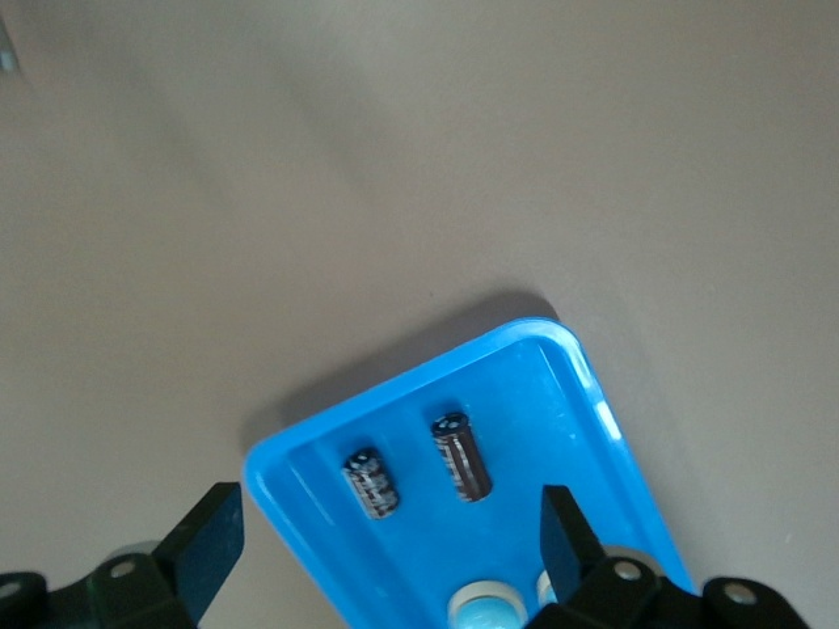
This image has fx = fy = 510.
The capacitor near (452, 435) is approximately 2.4 centimeters in width.
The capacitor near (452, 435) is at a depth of 35.9 centimeters.
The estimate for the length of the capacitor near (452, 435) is 6.7 centimeters.
